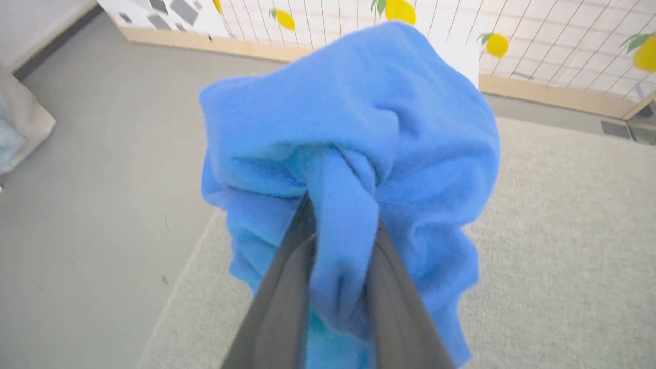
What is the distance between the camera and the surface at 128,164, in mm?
641 mm.
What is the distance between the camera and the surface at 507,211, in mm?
197 mm.
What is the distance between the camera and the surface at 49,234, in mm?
560 mm.
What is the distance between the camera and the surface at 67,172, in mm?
652 mm.
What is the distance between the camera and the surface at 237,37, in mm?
708 mm.
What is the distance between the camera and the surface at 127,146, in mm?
679 mm.
